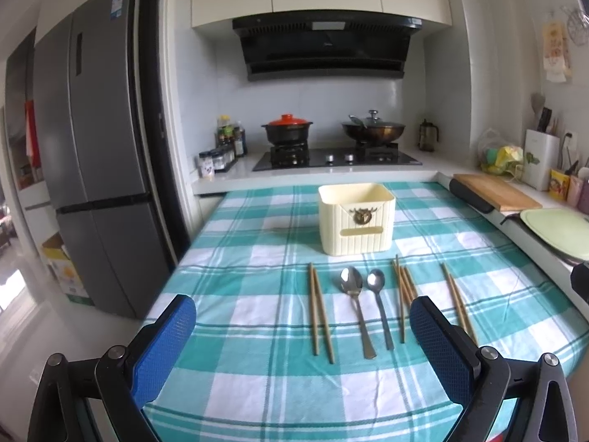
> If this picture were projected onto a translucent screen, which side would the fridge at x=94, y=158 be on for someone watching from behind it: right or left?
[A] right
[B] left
[A]
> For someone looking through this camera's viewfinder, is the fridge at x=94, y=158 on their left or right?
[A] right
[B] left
[B]
